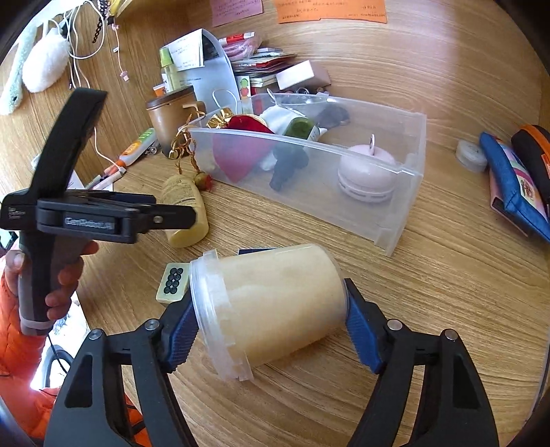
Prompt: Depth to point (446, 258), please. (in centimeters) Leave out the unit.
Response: 13.5

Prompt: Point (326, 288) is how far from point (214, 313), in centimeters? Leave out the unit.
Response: 4.9

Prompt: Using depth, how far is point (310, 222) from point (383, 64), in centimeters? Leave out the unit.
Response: 31.4

